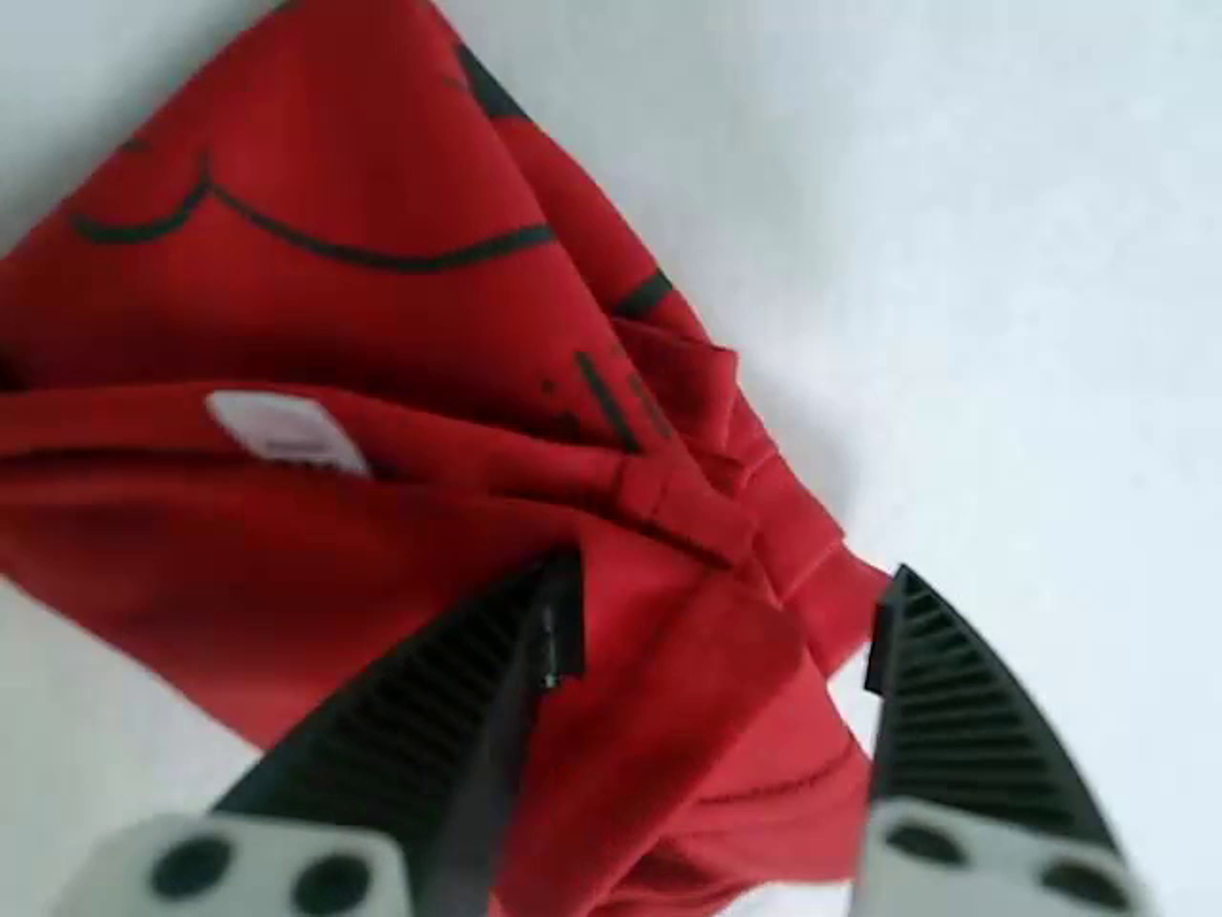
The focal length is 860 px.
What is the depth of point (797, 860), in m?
0.15
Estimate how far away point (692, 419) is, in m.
0.14
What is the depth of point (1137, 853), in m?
0.20
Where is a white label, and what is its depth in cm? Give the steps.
Location: (287, 432)
Edge pixels: (213, 417), (353, 441)
Apparent span = sqrt((353 - 213)^2 + (441 - 417)^2) = 142 px
Physical span: about 2.1 cm
Distance from the camera = focal length * physical span / apparent span = 860 * 2.1 / 142 = 12.7 cm
